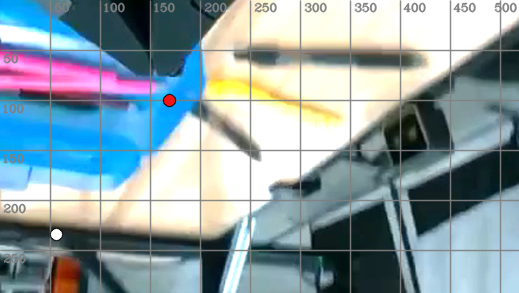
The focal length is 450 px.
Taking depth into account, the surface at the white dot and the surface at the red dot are 40.3 centimeters apart.
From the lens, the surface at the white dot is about 63.7 centimeters away.
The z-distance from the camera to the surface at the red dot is 34.8 centimeters.
